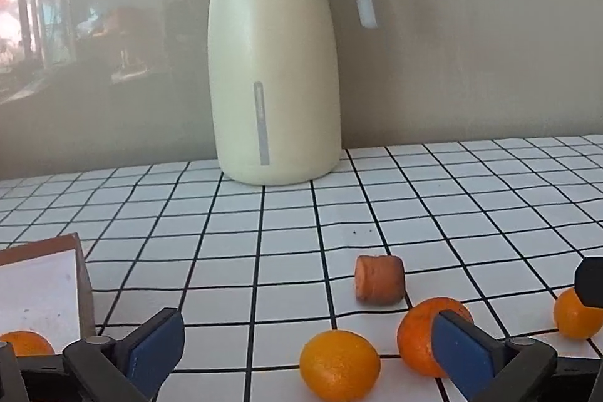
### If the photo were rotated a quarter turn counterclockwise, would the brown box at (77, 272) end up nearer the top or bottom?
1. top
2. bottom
2

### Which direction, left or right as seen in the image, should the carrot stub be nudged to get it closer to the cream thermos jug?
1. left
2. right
1

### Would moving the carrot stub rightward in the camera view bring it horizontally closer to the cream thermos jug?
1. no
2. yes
1

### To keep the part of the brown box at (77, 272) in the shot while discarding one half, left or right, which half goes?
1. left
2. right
2

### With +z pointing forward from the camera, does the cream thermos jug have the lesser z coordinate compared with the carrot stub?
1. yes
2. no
2

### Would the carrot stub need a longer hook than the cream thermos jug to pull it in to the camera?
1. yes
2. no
2

